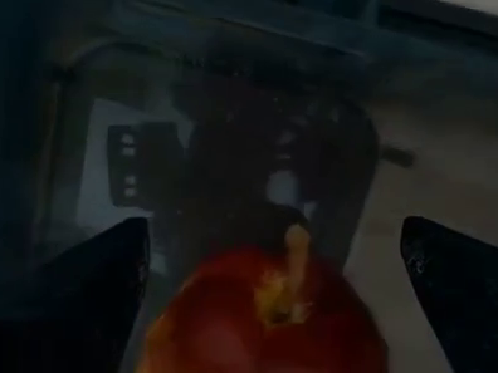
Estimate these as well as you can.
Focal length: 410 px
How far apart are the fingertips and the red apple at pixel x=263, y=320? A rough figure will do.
Roughly 0.02 m

